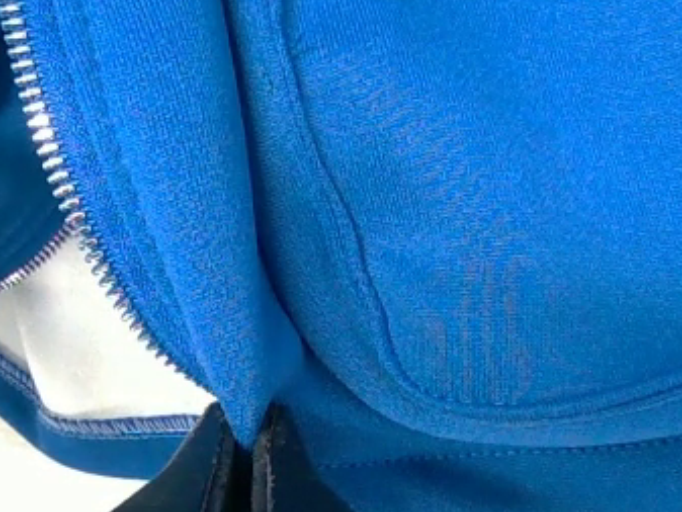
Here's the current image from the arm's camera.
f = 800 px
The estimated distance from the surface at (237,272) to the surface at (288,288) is 0.021 m.
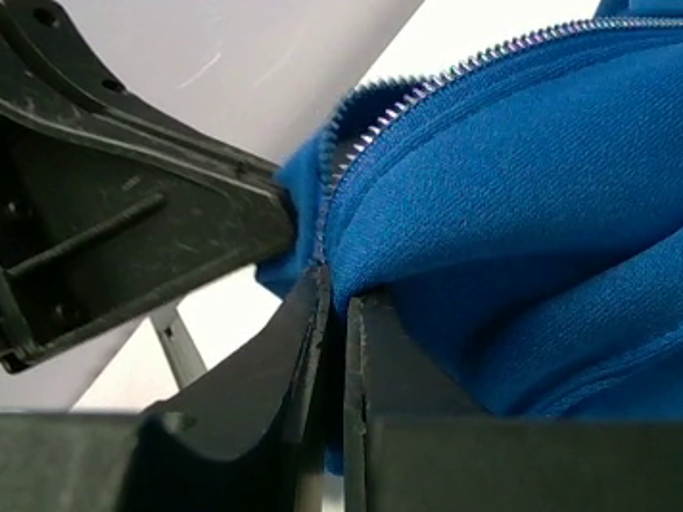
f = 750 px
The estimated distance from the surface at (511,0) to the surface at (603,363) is 0.634 m.
